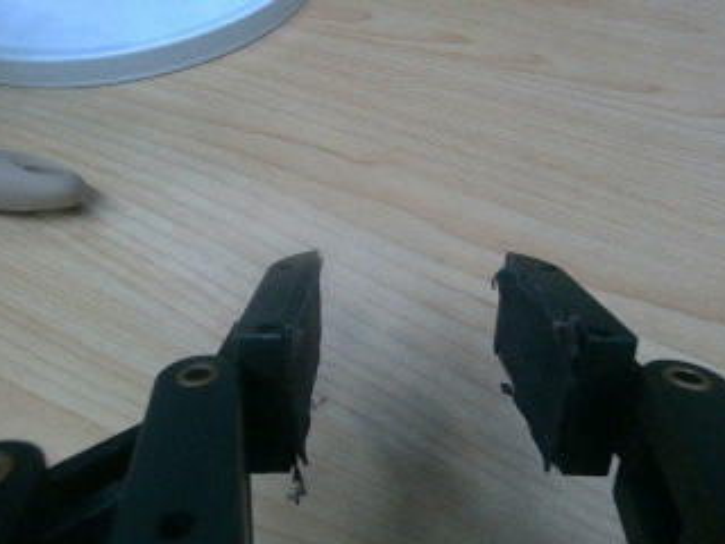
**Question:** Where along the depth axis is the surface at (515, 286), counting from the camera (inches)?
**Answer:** That's 3.6 in.

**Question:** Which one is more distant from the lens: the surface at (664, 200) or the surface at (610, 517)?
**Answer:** That would be the surface at (664, 200).

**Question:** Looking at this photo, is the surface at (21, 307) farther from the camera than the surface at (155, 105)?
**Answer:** no

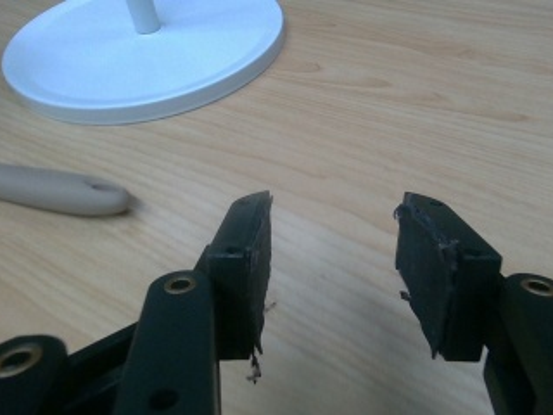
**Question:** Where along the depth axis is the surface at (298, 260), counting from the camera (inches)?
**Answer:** That's 6.6 in.

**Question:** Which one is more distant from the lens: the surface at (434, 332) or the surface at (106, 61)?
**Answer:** That would be the surface at (106, 61).

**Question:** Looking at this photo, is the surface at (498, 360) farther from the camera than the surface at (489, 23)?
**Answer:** no

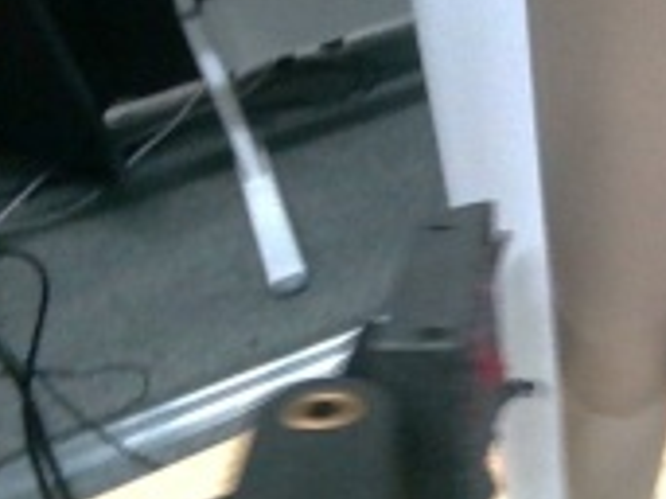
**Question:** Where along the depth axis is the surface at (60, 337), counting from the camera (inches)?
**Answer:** That's 62.8 in.

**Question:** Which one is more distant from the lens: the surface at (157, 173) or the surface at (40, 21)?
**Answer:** That would be the surface at (157, 173).

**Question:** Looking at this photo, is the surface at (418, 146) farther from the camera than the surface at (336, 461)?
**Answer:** yes

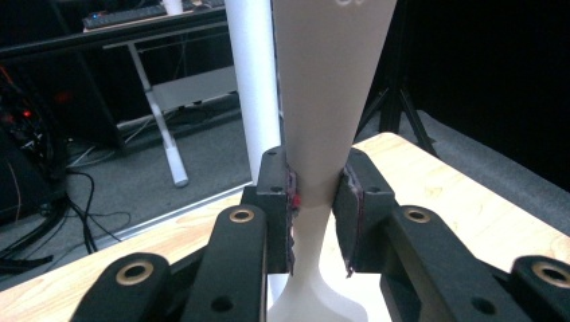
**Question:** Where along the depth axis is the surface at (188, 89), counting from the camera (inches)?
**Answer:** That's 62.6 in.

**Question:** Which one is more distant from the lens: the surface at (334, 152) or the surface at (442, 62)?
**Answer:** That would be the surface at (442, 62).

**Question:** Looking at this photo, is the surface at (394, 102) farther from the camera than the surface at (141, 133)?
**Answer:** no

